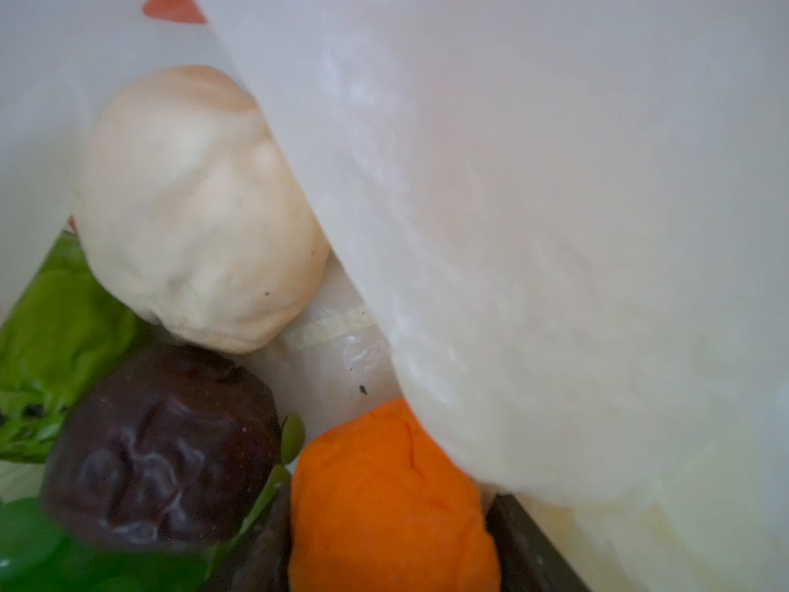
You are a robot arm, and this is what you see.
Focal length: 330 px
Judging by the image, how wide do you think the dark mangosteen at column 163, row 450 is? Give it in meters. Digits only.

0.053

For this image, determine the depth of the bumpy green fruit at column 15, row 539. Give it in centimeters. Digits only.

8.7

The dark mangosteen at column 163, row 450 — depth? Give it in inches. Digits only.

3.2

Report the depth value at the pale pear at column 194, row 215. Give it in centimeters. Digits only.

7.6

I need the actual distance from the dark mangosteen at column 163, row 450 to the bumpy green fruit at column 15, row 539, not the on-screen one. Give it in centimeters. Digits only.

5.0

